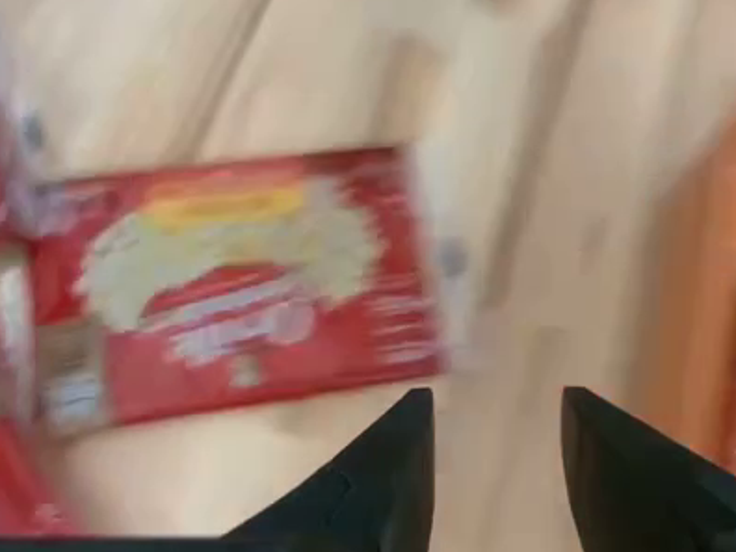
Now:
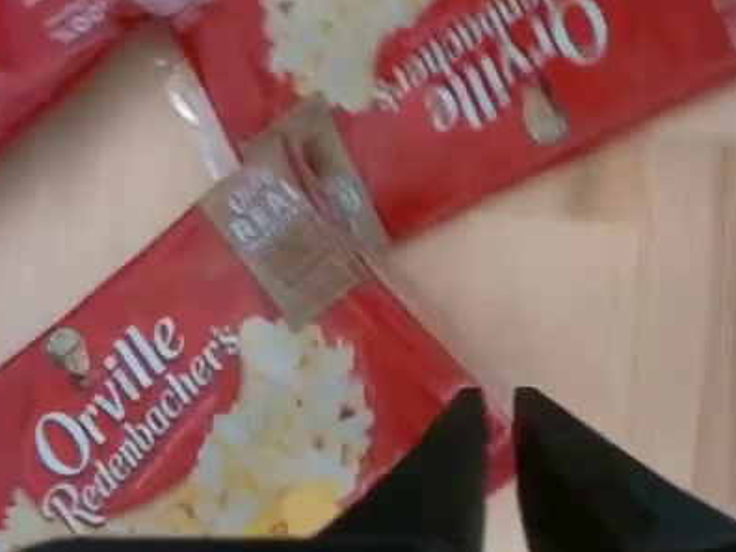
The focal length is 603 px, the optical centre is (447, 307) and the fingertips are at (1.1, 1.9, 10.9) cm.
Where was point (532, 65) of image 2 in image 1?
[250, 335]
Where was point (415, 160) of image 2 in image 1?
[147, 374]
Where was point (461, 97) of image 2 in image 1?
[194, 342]
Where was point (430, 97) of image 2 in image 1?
[172, 336]
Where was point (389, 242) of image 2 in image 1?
[109, 423]
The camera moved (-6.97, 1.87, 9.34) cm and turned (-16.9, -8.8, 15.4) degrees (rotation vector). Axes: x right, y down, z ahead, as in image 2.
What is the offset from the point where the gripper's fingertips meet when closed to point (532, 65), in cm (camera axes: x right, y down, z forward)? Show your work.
Match in image 1: (250, 335)
Lens distortion: small
Corrected for the turn = (250, 335) rotated by (16.9, 8.8, -15.4) degrees = (336, 197)
Disparity in x = 336 - 532 = -196 px
Pixels from centre = 336 - 447 = -111 px
Depth = (focal length × move right - pixels from centre × move ahead) / disparity = (603 × (-6.97) - (-111) × 9.34) / (-196) = (-4202.91 - (-1036.74)) / (-196) = -3166.17 / (-196) = 16.2 cm
Right of the camera = (x - centre x) × depth / focal length = (532 - 447) × 16.2 / 603 = 2.3 cm
Down from the camera = (y - centre y) × depth / focal length = (65 - 307) × 16.2 / 603 = -6.5 cm
From the fingertips = (right, down, depth) - fingertips = (2.3, -6.5, 16.2) - (1.1, 1.9, 10.9) = (1.2, -8.4, 5.3) cm
Would the fingertips close on that exact spot? no
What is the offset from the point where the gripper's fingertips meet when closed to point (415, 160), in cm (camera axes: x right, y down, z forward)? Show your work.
Match in image 1: (147, 374)
Lens distortion: small
Corrected for the turn = (147, 374) rotated by (16.9, 8.8, -15.4) degrees = (259, 259)
Disparity in x = 259 - 415 = -156 px
Pixels from centre = 259 - 447 = -188 px
Depth = (focal length × move right - pixels from centre × move ahead) / disparity = (603 × (-6.97) - (-188) × 9.34) / (-156) = (-4202.91 - (-1755.92)) / (-156) = -2446.99 / (-156) = 15.7 cm
Right of the camera = (x - centre x) × depth / focal length = (415 - 447) × 15.7 / 603 = -0.8 cm
Down from the camera = (y - centre y) × depth / focal length = (160 - 307) × 15.7 / 603 = -3.8 cm
From the fingertips = (right, down, depth) - fingertips = (-0.8, -3.8, 15.7) - (1.1, 1.9, 10.9) = (-1.9, -5.7, 4.8) cm
Would the fingertips close on that exact spot? no
